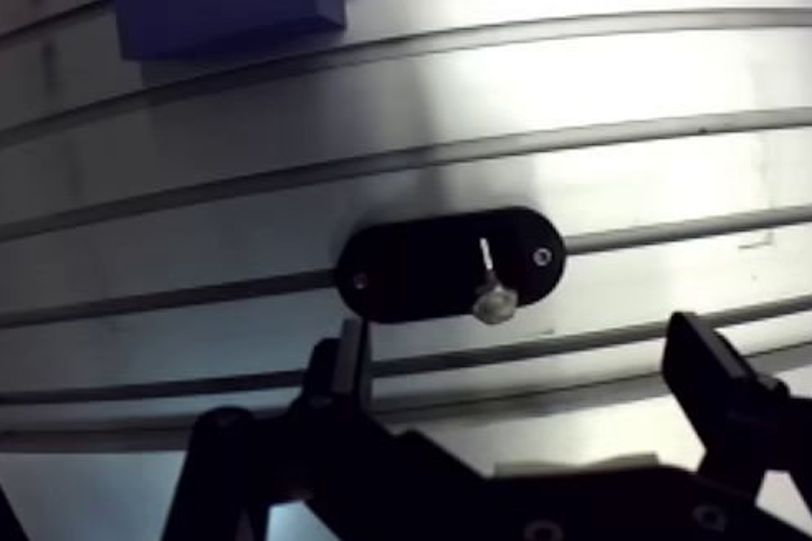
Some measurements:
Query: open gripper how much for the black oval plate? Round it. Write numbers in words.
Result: Four centimetres
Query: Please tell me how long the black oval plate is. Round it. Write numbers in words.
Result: Ten centimetres
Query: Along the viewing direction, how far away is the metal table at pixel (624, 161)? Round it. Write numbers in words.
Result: Twenty-eight centimetres
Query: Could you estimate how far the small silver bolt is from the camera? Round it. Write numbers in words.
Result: Twenty-five centimetres
